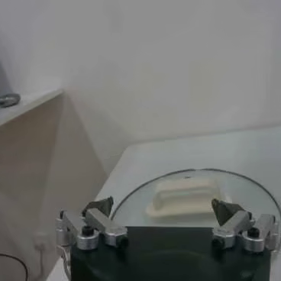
- What distance is there between the spot at (66, 112) and the spot at (151, 50)? [centimeters]
- About 32.6 cm, straight-line.
- How far is the spot at (242, 202) from the white handle near (182, 195)? [centimeters]
- approx 11.5 cm
- Depth estimate for the white handle near (182, 195), please. [centimeters]
- Maybe 38.2 cm.
- Is the spot at (150, 144) nearer than 30 cm to the camera or not? (Y/N)
- N.
- Which is further off, the spot at (13, 145) or the spot at (151, 50)?
- The spot at (13, 145) is the more distant one.
- Find the distance between the spot at (119, 205) and the camera. [centimeters]
- The spot at (119, 205) sits about 49.1 cm away.
